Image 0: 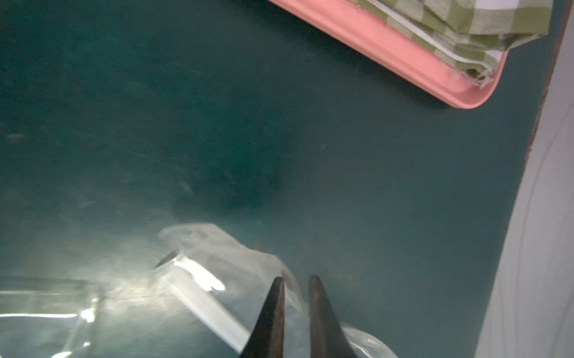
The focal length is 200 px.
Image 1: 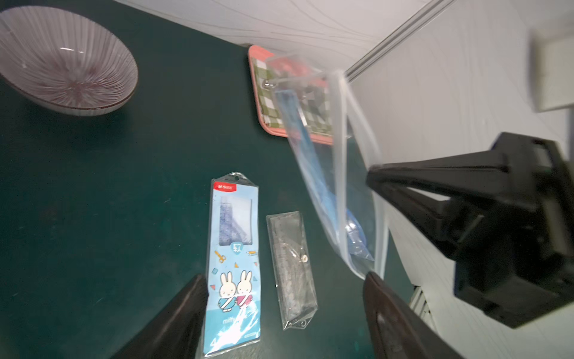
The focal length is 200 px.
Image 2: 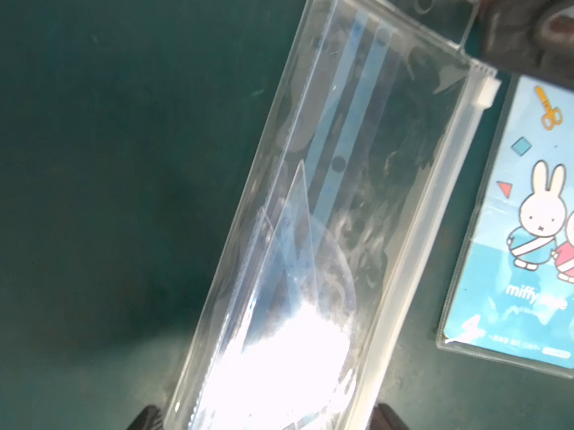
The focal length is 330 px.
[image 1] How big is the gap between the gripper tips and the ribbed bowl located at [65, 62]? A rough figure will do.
13 inches.
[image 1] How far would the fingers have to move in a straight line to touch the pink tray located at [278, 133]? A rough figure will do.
15 inches.
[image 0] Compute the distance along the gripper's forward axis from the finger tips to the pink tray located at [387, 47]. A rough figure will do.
4 inches.
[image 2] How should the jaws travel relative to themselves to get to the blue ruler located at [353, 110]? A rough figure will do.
Right: 1 inch, up: 3 inches, forward: 3 inches.
